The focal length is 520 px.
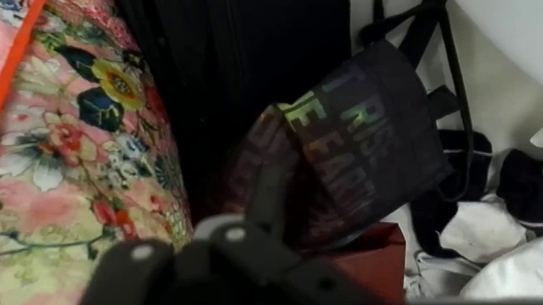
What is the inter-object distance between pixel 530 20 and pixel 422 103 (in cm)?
14.3

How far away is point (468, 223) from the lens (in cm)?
52.0

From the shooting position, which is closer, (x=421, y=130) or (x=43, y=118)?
(x=43, y=118)

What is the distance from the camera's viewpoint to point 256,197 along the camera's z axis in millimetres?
138

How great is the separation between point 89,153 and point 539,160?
0.397 m

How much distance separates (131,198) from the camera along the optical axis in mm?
327

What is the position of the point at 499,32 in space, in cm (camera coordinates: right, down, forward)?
(12.0, -6.3, 26.1)

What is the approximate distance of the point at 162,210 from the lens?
348mm

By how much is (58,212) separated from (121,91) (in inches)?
4.58

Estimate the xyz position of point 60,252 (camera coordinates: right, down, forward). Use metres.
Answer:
(-0.100, 0.048, 0.263)

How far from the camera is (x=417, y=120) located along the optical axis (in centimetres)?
39.1

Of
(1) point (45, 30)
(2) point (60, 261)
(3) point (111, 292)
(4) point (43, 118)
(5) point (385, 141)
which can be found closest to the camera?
(3) point (111, 292)

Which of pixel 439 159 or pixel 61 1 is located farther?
pixel 439 159

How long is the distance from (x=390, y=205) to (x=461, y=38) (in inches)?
6.31

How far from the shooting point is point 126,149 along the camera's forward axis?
0.345 meters

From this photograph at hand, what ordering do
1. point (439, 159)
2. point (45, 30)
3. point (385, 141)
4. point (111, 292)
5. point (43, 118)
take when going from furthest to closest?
point (439, 159), point (385, 141), point (45, 30), point (43, 118), point (111, 292)

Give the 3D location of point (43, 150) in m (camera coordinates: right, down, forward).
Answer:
(-0.121, -0.002, 0.294)

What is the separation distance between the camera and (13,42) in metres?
0.325

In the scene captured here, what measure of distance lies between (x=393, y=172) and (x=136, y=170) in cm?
20.2

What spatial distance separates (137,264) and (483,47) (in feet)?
1.362

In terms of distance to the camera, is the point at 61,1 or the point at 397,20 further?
the point at 397,20

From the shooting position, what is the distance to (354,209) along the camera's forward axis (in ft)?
1.398

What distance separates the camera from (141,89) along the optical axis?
392 millimetres
